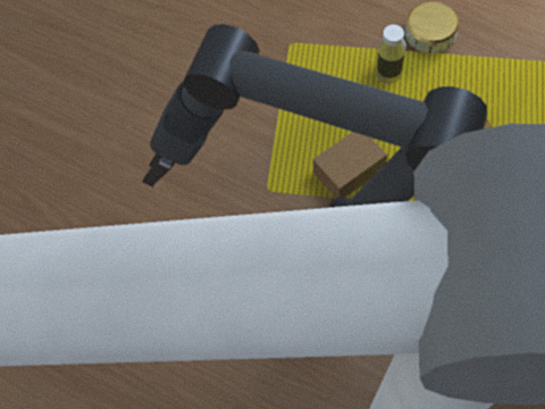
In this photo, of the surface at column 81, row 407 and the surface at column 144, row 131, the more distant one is the surface at column 144, row 131.
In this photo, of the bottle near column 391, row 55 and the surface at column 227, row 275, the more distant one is the bottle near column 391, row 55.
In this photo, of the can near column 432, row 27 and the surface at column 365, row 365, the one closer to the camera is the surface at column 365, row 365.
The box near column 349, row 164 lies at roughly 1.2 m from the camera.
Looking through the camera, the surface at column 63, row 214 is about 1.2 m away.
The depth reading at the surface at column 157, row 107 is 1.3 m.
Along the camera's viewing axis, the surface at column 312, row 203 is 1.2 m out.
